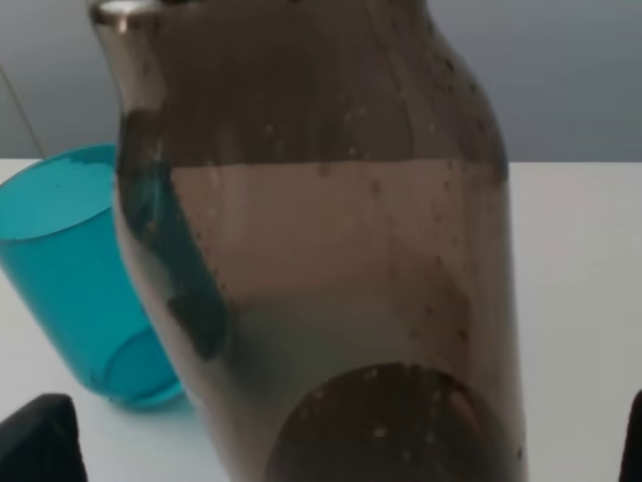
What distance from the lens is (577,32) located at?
1.489ft

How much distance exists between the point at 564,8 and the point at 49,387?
0.370m

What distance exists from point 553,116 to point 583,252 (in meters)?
0.204

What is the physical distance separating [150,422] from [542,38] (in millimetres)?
345

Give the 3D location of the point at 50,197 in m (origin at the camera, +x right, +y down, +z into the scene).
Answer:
(-0.107, -0.017, 0.281)

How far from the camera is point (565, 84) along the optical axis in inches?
18.85

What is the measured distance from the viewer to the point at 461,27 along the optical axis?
47.3 cm

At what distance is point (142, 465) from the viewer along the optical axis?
0.895ft

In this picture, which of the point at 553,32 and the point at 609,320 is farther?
the point at 553,32

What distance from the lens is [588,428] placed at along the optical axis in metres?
0.249

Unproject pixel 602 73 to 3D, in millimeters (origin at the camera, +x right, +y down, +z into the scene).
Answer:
(186, -111, 466)

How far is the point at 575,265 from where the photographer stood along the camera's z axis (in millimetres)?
315

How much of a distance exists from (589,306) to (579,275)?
2.0cm

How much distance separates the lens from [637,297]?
11.48 inches

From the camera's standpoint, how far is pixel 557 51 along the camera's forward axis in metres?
0.466

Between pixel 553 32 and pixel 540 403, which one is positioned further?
pixel 553 32
